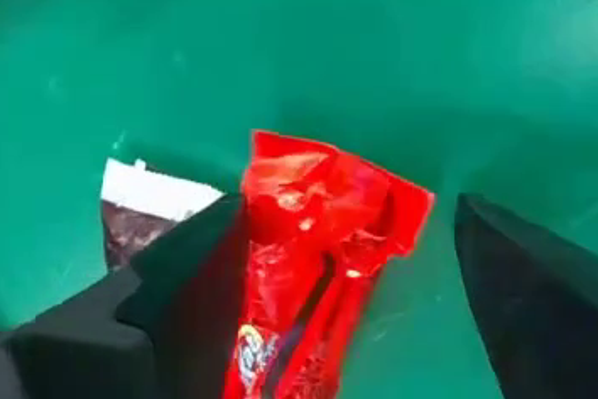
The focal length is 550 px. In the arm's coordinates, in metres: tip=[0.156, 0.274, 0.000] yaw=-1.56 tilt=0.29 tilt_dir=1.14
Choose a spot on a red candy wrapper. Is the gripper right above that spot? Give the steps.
Red candy wrapper: pixel (337, 213)
Spot straight below the gripper: (359, 221)
Gap right in the picture ≈ -0.002 m
Gap up in the picture ≈ 0.006 m
Picture right, in the arm's axes = (cos(yaw), sin(yaw)) = (cos(-1.56), sin(-1.56)) = (0.011, -1.000)
Picture up, in the arm's axes = (-sin(yaw), cos(yaw)) = (1.000, 0.011)
Move = gap right × picture right + gap up × picture up = -0.002 × (0.011, -1.000) + 0.006 × (1.000, 0.011) = (0.006, 0.002) m
New position = tip + move = (0.156, 0.274) + (0.006, 0.002) = (0.162, 0.276) m
Distance to move = √(0.006² + 0.002²) = 0.006 m
Lined up (within 0.02 m)? 0.006 < 0.02, so yes
